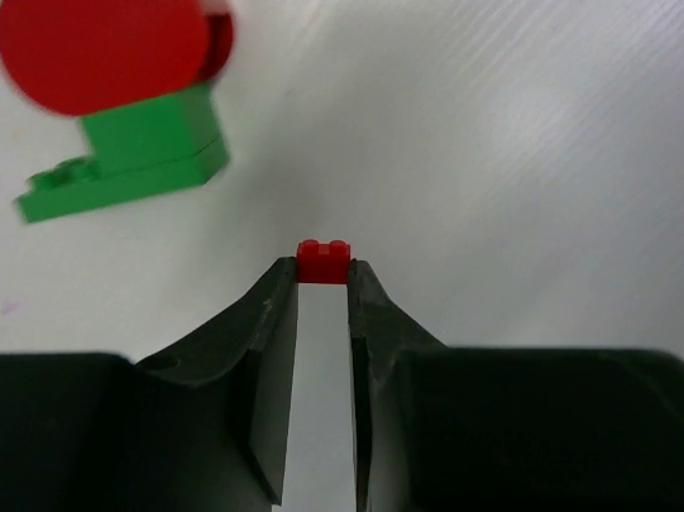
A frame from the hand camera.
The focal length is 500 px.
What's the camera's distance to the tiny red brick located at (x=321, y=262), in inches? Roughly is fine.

roughly 6 in

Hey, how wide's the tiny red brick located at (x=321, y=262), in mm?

roughly 15 mm

